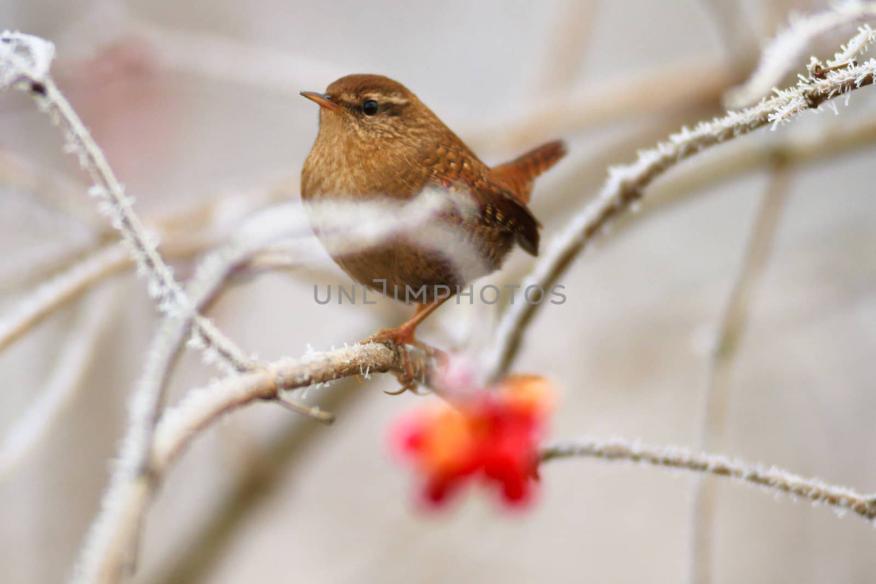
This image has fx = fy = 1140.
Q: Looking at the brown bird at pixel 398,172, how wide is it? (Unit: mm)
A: 65 mm
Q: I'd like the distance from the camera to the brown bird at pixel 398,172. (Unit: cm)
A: 30 cm
